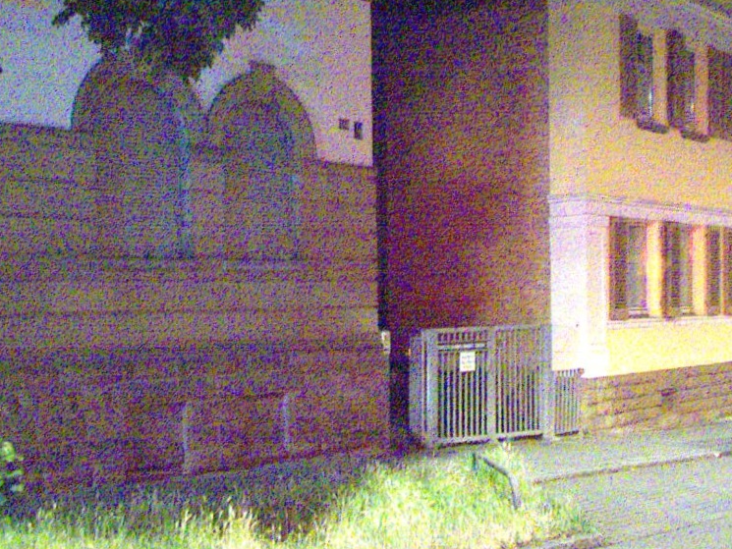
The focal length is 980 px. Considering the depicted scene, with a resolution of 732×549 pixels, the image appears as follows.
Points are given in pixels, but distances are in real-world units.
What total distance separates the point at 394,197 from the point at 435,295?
6.20 feet

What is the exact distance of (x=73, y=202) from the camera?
856 cm

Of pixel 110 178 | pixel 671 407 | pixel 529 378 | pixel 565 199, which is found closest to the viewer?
pixel 110 178

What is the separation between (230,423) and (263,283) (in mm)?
1498

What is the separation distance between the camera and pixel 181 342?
9.43m

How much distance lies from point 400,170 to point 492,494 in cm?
999

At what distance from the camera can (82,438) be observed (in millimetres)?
8462

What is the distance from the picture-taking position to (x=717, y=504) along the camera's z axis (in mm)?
9828

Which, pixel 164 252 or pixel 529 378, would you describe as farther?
pixel 529 378

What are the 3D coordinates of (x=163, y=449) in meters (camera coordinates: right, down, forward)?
(-1.99, 1.65, 9.30)

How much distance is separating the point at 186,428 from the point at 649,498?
15.0 feet

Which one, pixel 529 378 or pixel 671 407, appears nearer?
pixel 529 378

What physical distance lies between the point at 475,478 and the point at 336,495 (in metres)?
2.12

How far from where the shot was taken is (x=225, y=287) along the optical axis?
32.4 feet

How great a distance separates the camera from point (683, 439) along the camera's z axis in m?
14.8

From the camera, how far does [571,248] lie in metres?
15.5

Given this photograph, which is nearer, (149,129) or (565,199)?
(149,129)

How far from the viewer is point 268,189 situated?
34.9 feet

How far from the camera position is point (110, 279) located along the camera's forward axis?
884 cm

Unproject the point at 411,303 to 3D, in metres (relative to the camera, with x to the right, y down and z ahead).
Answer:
(0.74, 0.51, 17.56)

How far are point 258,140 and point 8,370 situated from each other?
3.86m

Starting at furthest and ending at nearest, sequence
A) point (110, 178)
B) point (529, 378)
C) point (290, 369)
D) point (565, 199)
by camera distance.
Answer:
1. point (565, 199)
2. point (529, 378)
3. point (290, 369)
4. point (110, 178)

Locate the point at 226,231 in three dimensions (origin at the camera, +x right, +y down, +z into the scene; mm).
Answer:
(-1451, -428, 9979)
